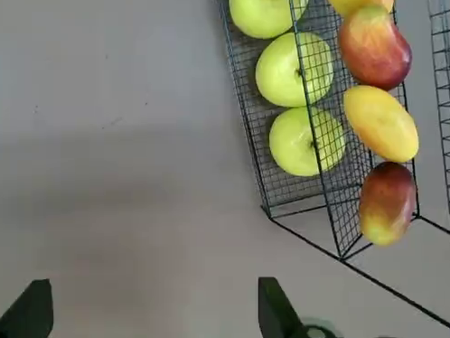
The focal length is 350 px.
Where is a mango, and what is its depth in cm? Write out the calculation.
Position in the image: (381, 123)
Opposite edges: (352, 88), (412, 159)
Apparent size = sqrt((412 - 352)**2 + (159 - 88)**2) = 93 px
True size ~ 11.2 cm
Distance = focal length * true size / apparent size = 350 * 11.2 / 93 = 42.2 cm
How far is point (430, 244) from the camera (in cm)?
64.0
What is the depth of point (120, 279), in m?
0.66
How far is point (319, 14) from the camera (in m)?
0.55
